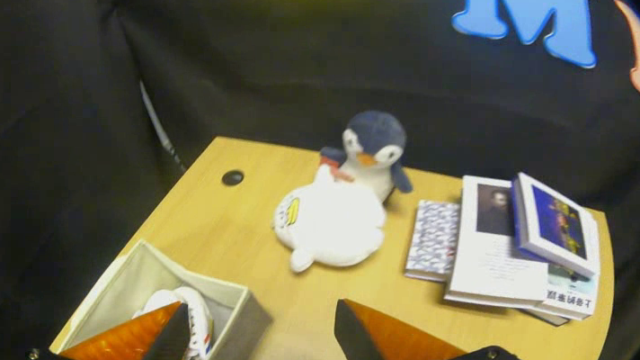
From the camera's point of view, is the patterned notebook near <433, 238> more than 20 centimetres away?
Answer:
yes
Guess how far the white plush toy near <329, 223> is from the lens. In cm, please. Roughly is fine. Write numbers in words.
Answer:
forty-five centimetres
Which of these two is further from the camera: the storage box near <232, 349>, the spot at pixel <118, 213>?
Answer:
the spot at pixel <118, 213>
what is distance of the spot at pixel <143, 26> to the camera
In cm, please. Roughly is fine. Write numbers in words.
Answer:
sixty-six centimetres
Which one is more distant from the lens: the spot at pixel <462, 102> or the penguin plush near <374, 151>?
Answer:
the spot at pixel <462, 102>
